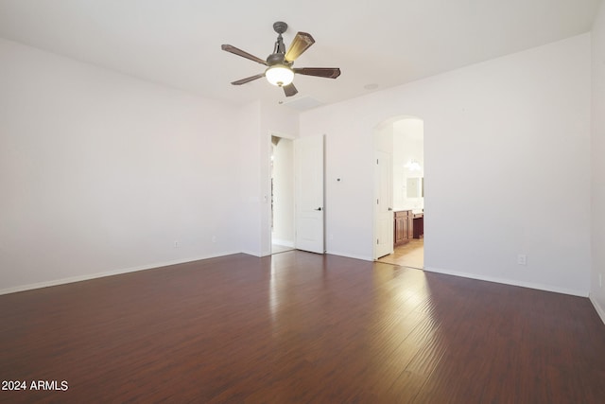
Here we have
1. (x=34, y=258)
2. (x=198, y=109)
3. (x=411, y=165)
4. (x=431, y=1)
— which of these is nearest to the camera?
(x=431, y=1)

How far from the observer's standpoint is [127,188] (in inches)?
173

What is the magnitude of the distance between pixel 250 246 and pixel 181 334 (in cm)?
332

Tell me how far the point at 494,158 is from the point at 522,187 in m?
0.52

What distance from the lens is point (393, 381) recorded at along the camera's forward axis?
1.81m

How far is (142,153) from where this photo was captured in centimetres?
455

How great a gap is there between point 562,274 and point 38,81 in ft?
23.5

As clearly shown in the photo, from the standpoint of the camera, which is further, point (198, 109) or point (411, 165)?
point (411, 165)

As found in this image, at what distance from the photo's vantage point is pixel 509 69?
12.1 feet

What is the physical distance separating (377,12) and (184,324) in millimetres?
3722

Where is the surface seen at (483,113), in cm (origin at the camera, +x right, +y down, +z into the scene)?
(259, -127, 390)

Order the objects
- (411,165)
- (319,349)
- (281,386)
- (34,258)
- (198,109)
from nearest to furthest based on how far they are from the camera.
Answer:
1. (281,386)
2. (319,349)
3. (34,258)
4. (198,109)
5. (411,165)

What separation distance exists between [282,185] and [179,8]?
4.72m

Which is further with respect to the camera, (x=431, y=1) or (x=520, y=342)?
(x=431, y=1)

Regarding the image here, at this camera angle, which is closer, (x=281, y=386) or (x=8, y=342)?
(x=281, y=386)

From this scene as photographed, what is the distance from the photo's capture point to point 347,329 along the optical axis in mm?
2520

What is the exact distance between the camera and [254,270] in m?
4.55

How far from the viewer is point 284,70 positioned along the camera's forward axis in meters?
2.96

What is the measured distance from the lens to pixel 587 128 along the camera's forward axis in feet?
10.5

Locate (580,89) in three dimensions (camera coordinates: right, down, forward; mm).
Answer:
(3327, -1344, 3254)

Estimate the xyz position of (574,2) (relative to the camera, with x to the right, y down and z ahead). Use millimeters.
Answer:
(2704, -1984, 2709)

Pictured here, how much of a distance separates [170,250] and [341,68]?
166 inches

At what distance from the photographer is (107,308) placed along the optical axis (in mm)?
2992
